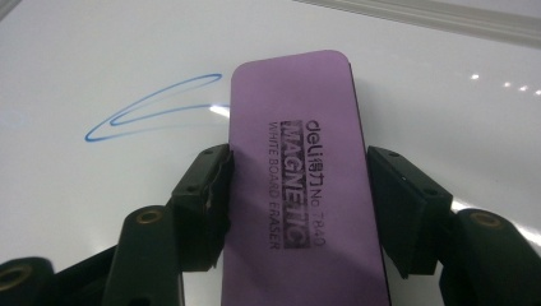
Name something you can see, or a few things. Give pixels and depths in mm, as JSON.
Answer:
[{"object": "purple eraser", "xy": [306, 185], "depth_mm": 84}, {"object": "blue scribble", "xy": [153, 106], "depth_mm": 159}]

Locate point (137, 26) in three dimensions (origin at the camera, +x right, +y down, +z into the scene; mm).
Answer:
(-91, -87, 188)

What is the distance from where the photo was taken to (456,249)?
0.202ft

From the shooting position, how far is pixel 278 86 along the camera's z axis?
9.9 centimetres

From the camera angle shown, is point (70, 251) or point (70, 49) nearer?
point (70, 251)

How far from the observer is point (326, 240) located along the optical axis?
0.257ft

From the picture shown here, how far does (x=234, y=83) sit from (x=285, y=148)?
3.3 cm

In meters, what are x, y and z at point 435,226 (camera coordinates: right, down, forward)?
(0.040, 0.018, 0.066)

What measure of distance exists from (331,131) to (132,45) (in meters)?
0.158

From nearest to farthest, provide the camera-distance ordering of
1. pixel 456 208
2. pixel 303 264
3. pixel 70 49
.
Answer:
pixel 303 264 < pixel 456 208 < pixel 70 49

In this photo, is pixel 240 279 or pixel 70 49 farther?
pixel 70 49

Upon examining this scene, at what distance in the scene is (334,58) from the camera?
9.9 centimetres

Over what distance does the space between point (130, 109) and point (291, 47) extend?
100mm

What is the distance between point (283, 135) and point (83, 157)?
12.6cm

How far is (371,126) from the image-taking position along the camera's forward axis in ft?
0.431

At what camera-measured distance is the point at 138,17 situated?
0.191 meters

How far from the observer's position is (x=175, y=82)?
0.534 feet

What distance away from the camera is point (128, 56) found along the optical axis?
17.8 cm
